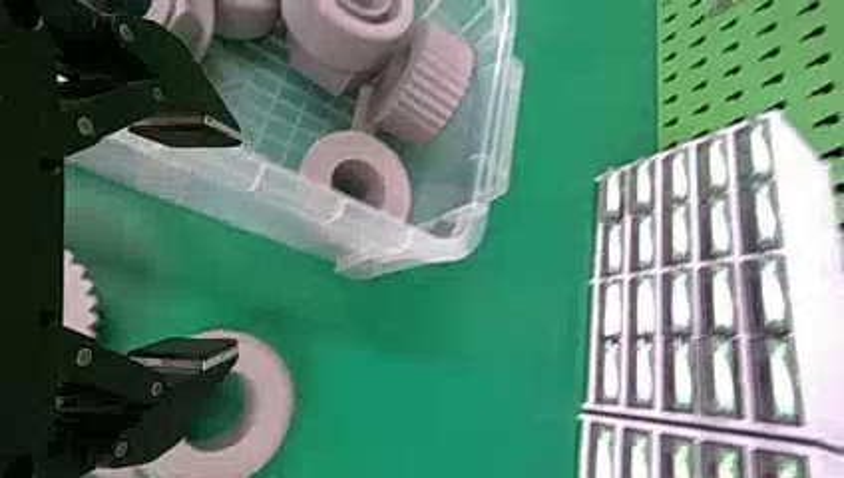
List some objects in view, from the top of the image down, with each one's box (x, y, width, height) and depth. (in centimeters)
clear plastic bin: [72, 0, 452, 279]; 23.0 cm
green pegboard: [657, 0, 187, 159]; 70.9 cm
beige plastic gear: [370, 20, 106, 125]; 36.3 cm
white storage organizer: [583, 112, 261, 366]; 44.2 cm
beige plastic ring: [299, 131, 113, 88]; 36.9 cm
beige plastic gear: [64, 251, 36, 88]; 24.1 cm
beige plastic ring: [90, 331, 205, 147]; 28.3 cm
white storage organizer: [579, 414, 265, 64]; 46.9 cm

